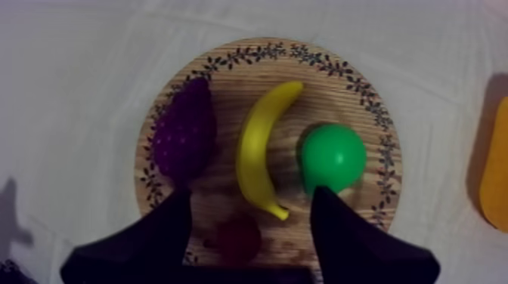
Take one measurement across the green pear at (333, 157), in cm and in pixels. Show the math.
Real span ≈ 6.6 cm
Endpoints: (300, 161), (366, 154)
Apparent span = √((366 - 300)² + (161 - 154)²) = 66 px
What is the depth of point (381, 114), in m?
0.316
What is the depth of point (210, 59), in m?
0.327
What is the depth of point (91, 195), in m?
0.325
